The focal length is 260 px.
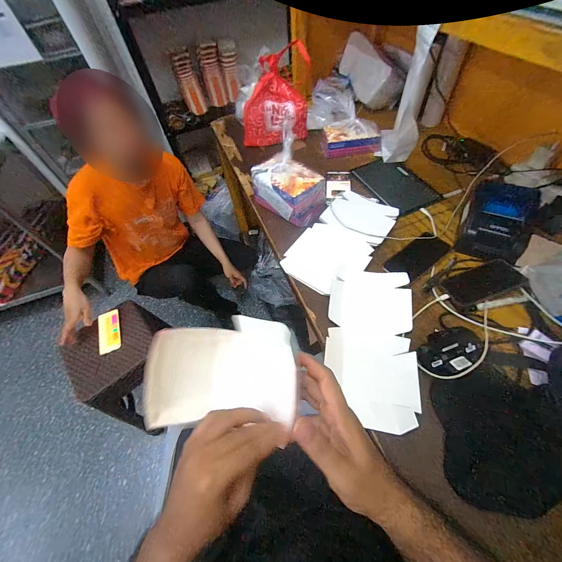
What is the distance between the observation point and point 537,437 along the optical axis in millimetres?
412

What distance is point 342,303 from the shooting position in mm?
570

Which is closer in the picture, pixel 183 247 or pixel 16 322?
pixel 183 247

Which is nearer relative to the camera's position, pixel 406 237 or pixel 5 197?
pixel 406 237

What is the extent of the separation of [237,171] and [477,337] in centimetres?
80.8

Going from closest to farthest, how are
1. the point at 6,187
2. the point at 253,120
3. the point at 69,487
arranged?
the point at 253,120 < the point at 69,487 < the point at 6,187

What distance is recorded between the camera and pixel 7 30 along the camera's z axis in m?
0.92

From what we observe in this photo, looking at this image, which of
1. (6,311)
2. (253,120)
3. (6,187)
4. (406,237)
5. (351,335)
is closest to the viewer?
(351,335)

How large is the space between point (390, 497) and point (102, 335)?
0.97m

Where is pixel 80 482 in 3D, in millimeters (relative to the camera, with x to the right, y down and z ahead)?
(-848, 853, 1092)

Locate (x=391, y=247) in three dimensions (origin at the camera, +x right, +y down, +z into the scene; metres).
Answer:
(0.276, -0.083, 0.645)

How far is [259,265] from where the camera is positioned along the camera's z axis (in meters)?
1.36

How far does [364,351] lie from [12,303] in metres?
1.92

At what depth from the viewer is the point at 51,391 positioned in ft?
4.30

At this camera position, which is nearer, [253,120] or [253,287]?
[253,120]

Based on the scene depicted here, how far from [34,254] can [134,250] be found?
2.932 feet

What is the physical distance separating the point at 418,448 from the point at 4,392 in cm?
192.3

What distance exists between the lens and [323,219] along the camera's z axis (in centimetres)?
69.8

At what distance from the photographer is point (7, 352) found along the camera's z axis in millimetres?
1439

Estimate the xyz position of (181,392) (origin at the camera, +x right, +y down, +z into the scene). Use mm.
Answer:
(-142, 160, 370)

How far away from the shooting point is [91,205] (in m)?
0.91

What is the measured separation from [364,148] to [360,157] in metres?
0.03

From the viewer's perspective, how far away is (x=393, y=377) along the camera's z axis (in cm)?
48.1
